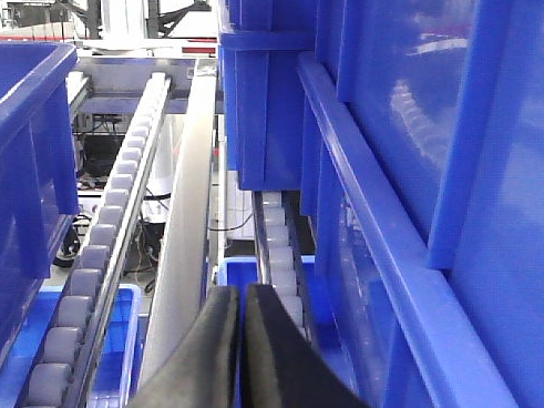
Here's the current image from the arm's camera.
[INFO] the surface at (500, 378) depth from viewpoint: 0.18 meters
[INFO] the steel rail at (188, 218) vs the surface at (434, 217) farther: the steel rail at (188, 218)
